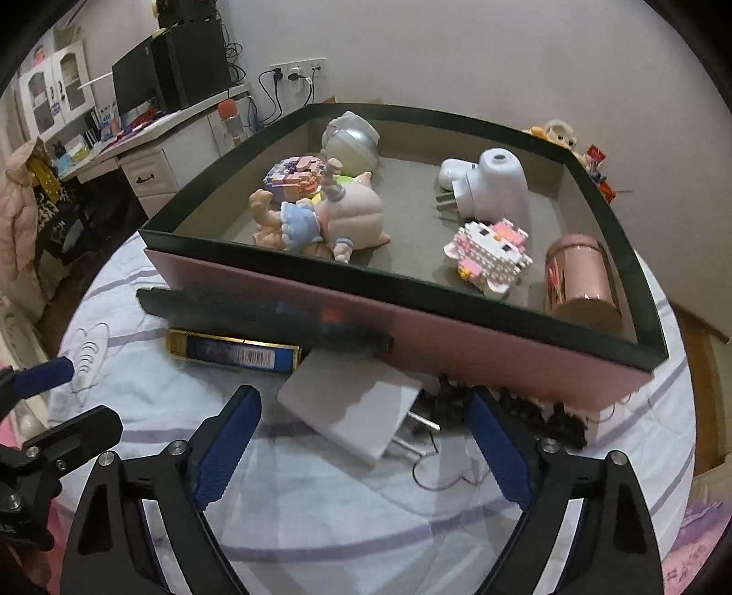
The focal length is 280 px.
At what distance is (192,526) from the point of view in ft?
0.134

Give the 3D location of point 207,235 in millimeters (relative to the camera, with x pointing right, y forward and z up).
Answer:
(-110, 175, 56)

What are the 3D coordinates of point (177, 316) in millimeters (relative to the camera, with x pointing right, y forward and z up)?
(-89, 116, -1)

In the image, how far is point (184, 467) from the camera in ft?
0.198

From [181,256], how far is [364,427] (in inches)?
4.71

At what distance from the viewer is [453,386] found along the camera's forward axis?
4.72 inches

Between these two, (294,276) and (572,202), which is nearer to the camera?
(294,276)

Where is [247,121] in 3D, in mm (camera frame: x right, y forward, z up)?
(-489, 940, 836)

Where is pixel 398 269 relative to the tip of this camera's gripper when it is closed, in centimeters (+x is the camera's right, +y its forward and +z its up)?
(2.1, 3.5, 6.3)

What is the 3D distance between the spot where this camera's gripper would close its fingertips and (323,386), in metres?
0.026

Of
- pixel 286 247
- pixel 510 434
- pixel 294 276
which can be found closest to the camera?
pixel 510 434

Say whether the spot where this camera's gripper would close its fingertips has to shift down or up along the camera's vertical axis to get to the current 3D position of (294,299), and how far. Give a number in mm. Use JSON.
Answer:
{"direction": "up", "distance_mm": 42}

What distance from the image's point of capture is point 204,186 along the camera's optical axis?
0.160 metres

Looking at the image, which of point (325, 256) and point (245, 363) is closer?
point (245, 363)

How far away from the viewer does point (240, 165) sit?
0.611 feet

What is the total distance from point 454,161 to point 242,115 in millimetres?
1136

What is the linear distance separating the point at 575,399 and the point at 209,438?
154 mm

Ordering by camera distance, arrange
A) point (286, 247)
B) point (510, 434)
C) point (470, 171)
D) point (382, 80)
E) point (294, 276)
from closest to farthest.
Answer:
point (510, 434)
point (294, 276)
point (286, 247)
point (470, 171)
point (382, 80)

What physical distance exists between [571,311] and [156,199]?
3.883 ft

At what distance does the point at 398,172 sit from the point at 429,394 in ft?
0.662

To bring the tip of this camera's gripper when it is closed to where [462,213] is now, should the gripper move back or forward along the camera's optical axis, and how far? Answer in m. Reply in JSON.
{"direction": "forward", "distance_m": 0.051}

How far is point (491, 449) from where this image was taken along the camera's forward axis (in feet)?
0.270

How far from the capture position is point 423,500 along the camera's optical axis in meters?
0.097

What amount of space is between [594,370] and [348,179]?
0.195m

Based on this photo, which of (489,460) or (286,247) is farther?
(286,247)

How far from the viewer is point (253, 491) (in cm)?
9.9

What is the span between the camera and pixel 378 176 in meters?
0.231
